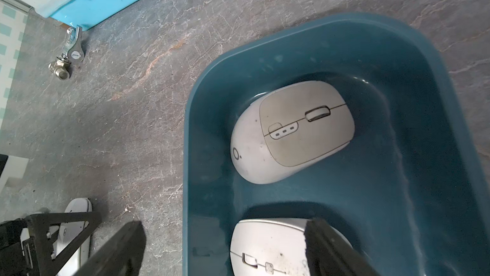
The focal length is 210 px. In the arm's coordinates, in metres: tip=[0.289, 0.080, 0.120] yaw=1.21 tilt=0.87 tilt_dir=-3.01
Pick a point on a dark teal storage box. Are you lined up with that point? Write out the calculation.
Dark teal storage box: pixel (400, 190)
Going straight down, the gripper lands at: (284, 210)
Gap right in the image ~ 0.083 m
Gap up in the image ~ 0.018 m
Image right, in the arm's axes = (cos(yaw), sin(yaw)) = (cos(1.21), sin(1.21)) = (0.353, 0.936)
Image up, in the arm's axes = (-sin(yaw), cos(yaw)) = (-0.936, 0.353)
Move = gap right * image right + gap up * image up = 0.083 * (0.353, 0.936) + 0.018 * (-0.936, 0.353) = (0.012, 0.084) m
Target = tip + move = (0.289, 0.080) + (0.012, 0.084) = (0.301, 0.164) m
Distance to move = sqrt(0.012**2 + 0.084**2) = 0.085 m
Lined up (within 0.02 m)? 0.085 >= 0.02, so no
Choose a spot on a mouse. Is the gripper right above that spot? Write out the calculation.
Mouse: pixel (295, 125)
Going straight down, the gripper lands at: (284, 210)
Gap right in the image ~ 0.021 m
Gap up in the image ~ 0.060 m
Image right, in the arm's axes = (cos(yaw), sin(yaw)) = (cos(1.21), sin(1.21)) = (0.353, 0.936)
Image up, in the arm's axes = (-sin(yaw), cos(yaw)) = (-0.936, 0.353)
Move = gap right * image right + gap up * image up = 0.021 * (0.353, 0.936) + 0.060 * (-0.936, 0.353) = (-0.049, 0.041) m
Target = tip + move = (0.289, 0.080) + (-0.049, 0.041) = (0.240, 0.121) m
Distance to move = sqrt((-0.049)**2 + 0.041**2) = 0.064 m
Lined up (within 0.02 m)? 0.064 >= 0.02, so no
